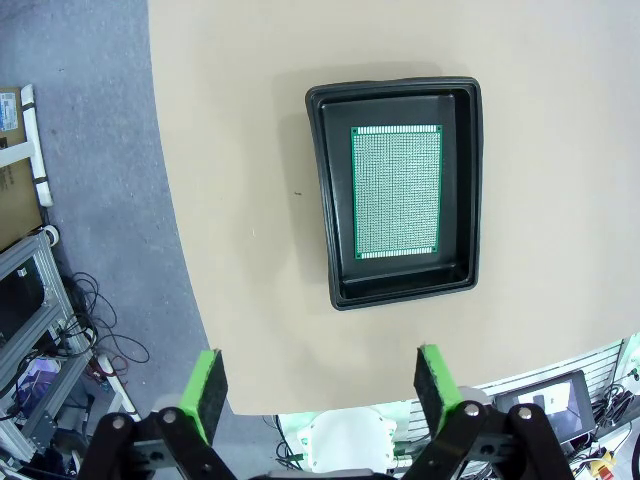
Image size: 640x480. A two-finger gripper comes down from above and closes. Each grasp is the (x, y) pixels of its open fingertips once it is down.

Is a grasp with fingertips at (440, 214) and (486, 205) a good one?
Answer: Yes

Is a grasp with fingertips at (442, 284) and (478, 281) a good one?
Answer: No

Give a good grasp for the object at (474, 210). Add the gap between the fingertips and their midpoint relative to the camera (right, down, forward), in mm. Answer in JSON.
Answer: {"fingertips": [[306, 189], [342, 189]], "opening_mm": 30, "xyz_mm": [4, -46, 297]}

